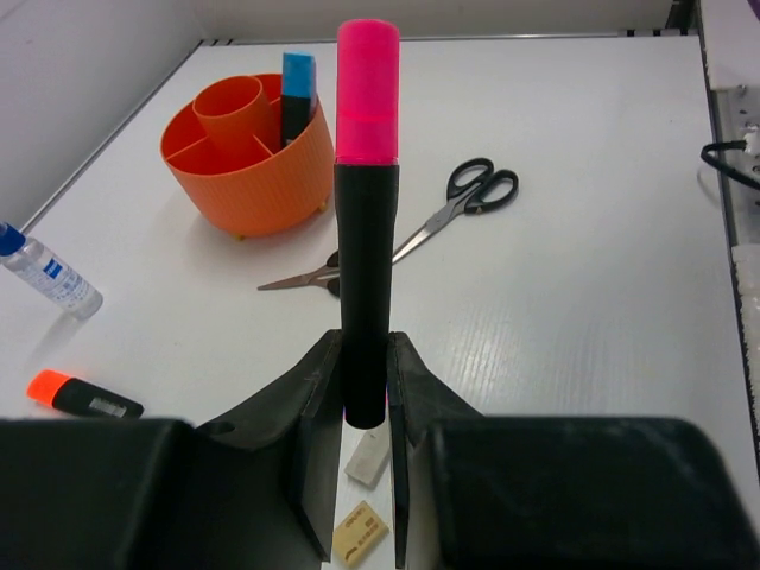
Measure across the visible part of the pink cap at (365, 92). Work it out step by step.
Physical span ≈ 1.4 cm
Opposite edges: (338, 92), (398, 92)
Span in pixels = 398 − 338 = 60 px
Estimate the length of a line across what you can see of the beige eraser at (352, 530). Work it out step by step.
Physical span ≈ 2.2 cm
Opposite edges: (343, 521), (371, 548)
Span in pixels = √((371 − 343)² + (548 − 521)²) = 39 px
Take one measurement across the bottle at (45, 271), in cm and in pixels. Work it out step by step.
Physical span ≈ 3.1 cm
Opposite edges: (34, 286), (56, 257)
Span in pixels = √((56 − 34)² + (286 − 257)²) = 36 px
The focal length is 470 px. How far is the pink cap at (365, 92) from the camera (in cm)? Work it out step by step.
Depth = focal length × physical span ÷ span in pixels = 470 × 1.4 ÷ 60 = 11.0 cm
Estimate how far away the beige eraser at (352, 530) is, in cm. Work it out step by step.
Depth = focal length × physical span ÷ span in pixels = 470 × 2.2 ÷ 39 = 26.5 cm
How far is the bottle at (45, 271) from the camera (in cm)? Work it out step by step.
Depth = focal length × physical span ÷ span in pixels = 470 × 3.1 ÷ 36 = 40.5 cm
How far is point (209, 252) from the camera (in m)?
0.46
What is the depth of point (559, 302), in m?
0.36
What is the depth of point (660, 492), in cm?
3.0
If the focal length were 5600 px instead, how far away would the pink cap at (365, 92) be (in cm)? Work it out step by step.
Depth = focal length × physical span ÷ span in pixels = 5600 × 1.4 ÷ 60 = 130.7 cm
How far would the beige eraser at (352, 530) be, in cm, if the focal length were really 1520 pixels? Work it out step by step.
Depth = focal length × physical span ÷ span in pixels = 1520 × 2.2 ÷ 39 = 85.7 cm
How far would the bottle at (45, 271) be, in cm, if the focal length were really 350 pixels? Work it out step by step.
Depth = focal length × physical span ÷ span in pixels = 350 × 3.1 ÷ 36 = 30.1 cm
